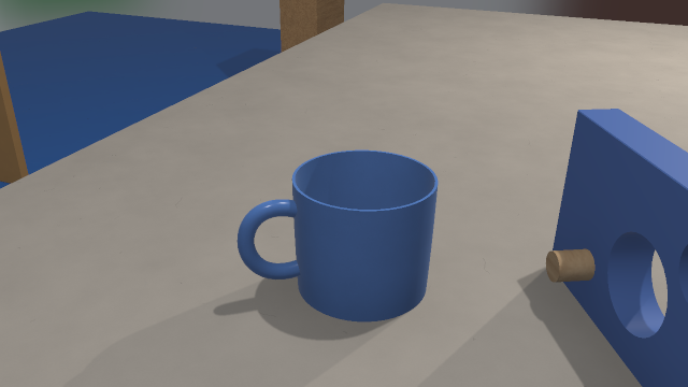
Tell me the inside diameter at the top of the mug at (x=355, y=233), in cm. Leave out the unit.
8
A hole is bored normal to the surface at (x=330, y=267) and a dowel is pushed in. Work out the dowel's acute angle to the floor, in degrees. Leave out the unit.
2
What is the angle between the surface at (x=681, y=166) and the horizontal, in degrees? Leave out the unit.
0
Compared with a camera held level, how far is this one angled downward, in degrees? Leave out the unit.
26
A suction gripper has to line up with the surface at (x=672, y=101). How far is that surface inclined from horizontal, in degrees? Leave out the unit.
0
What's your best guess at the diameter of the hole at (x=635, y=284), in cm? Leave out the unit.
5
